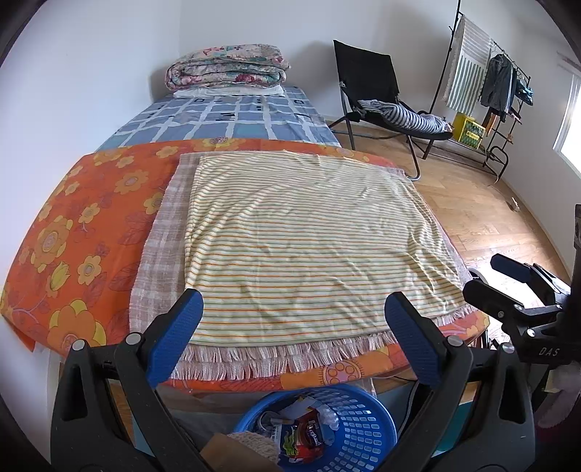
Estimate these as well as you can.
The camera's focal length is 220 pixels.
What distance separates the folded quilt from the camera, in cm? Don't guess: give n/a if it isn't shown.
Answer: 101.1
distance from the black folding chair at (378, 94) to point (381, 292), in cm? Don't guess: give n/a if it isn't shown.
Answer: 159.0
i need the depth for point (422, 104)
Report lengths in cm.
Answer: 164.0
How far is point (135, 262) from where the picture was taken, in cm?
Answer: 31.0
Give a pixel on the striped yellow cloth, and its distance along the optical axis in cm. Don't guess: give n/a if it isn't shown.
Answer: (301, 236), 38.8 centimetres
